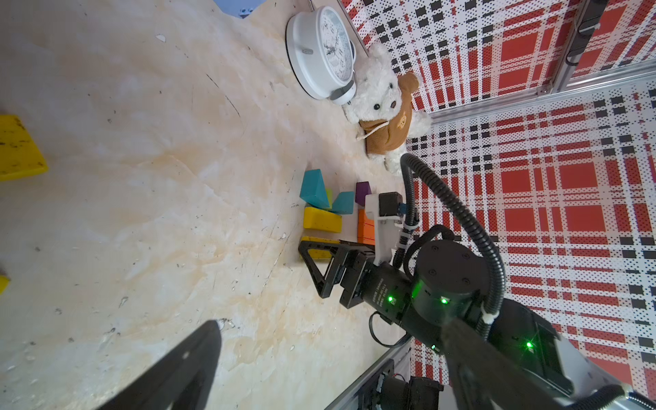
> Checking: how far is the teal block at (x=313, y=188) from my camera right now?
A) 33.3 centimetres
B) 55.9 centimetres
A)
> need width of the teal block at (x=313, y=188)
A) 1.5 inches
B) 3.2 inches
A)
